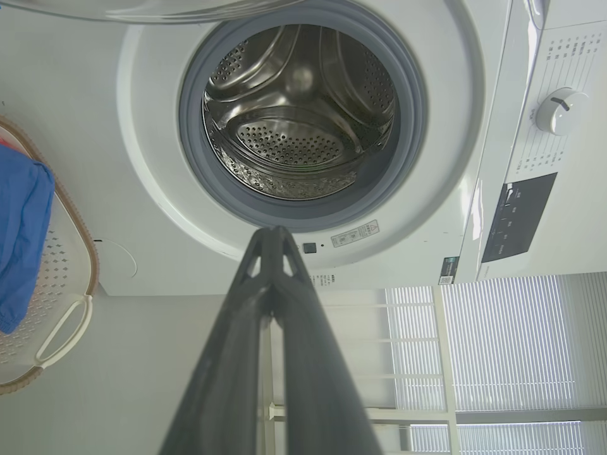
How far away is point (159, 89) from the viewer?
404 mm

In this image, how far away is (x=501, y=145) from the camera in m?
0.441

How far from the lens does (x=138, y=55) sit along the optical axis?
0.376m

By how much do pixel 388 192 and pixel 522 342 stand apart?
1825 millimetres

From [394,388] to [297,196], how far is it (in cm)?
165.9

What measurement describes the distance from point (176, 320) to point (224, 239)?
0.592 metres

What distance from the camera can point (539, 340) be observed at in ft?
5.874

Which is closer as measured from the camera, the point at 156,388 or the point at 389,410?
the point at 156,388

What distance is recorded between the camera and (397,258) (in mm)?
553

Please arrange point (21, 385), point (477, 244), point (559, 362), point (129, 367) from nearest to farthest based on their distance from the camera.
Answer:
1. point (21, 385)
2. point (477, 244)
3. point (129, 367)
4. point (559, 362)

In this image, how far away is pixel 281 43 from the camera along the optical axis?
69.0 centimetres

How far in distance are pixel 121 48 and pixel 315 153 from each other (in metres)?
0.579

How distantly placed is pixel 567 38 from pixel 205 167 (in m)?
0.496

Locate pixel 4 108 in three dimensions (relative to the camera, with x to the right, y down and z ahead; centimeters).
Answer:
(-44.2, -17.7, 40.1)

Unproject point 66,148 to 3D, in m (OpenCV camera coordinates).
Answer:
(-0.366, -0.123, 0.437)

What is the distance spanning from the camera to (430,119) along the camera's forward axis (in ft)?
1.392

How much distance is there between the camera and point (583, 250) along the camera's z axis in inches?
23.05

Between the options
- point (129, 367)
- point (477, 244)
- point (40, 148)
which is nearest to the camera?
point (40, 148)

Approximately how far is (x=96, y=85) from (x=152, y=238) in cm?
26.6

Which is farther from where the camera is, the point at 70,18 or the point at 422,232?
the point at 422,232

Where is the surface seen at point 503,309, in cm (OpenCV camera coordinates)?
(111.7, 45.9, 182.8)

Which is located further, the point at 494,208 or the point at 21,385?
the point at 494,208

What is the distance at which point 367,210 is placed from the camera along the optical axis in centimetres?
51.7
